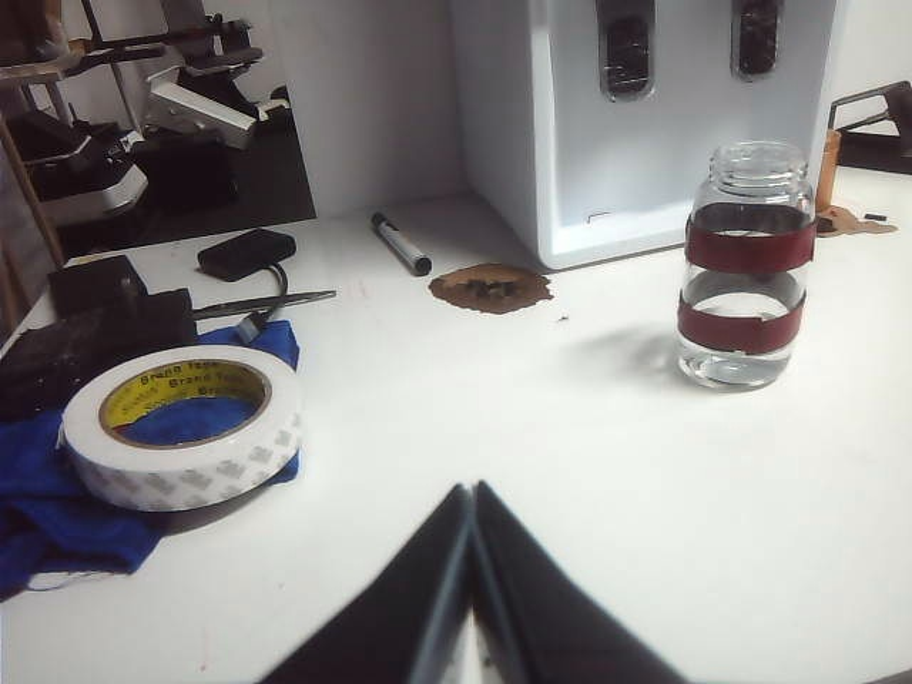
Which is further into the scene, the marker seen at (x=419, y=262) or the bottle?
Farther: the marker

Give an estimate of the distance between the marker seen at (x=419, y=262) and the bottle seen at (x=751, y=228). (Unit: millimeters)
I'd say 297 mm.

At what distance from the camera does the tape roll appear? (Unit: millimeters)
304 mm from the camera.

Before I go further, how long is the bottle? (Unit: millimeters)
Approximately 136 mm.

